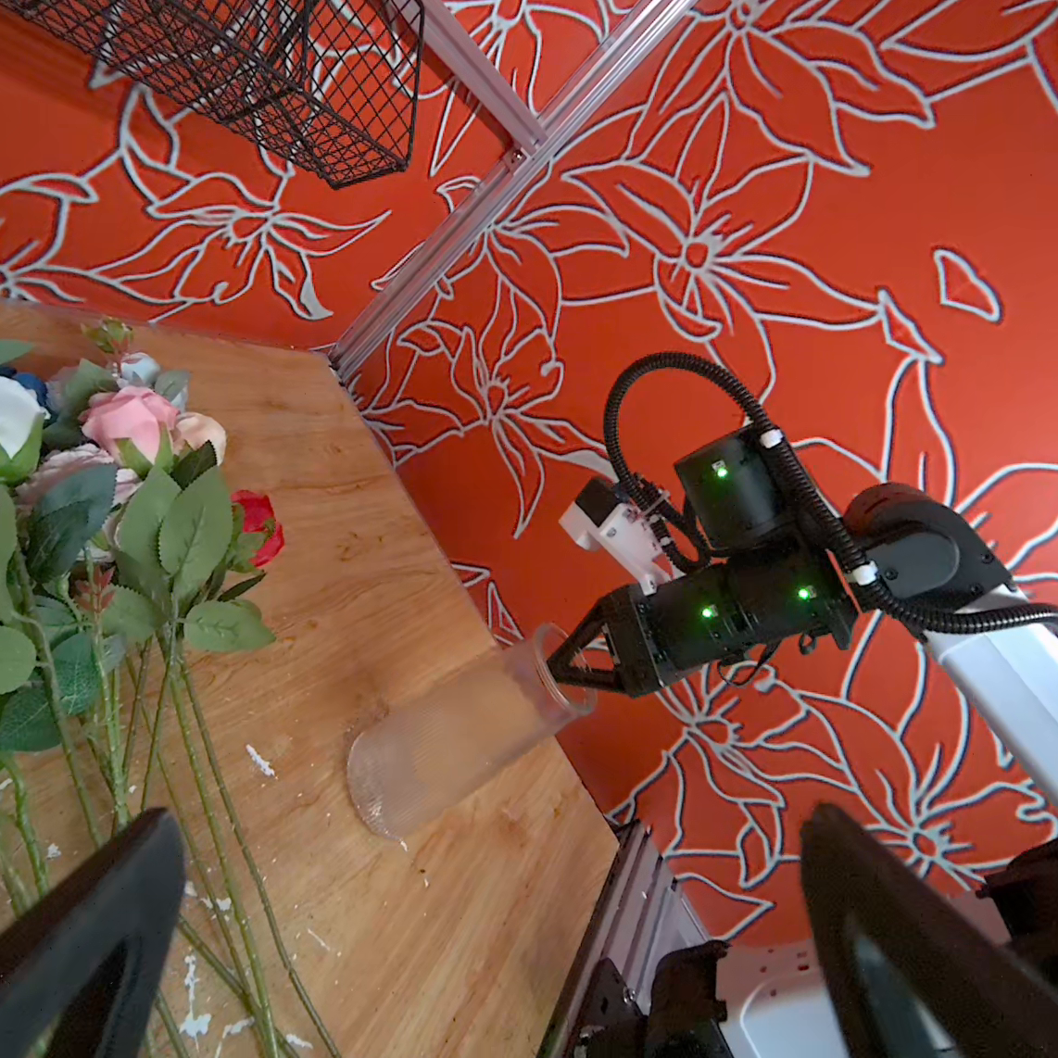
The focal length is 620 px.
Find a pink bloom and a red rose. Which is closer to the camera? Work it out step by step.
Pink bloom: pixel (130, 415), depth ≈ 41.4 cm
Red rose: pixel (259, 511), depth ≈ 52.3 cm
Depths: 41.4 < 52.3
Closer: pink bloom
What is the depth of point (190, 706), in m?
0.447
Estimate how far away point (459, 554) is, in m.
0.902
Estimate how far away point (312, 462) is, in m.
0.721
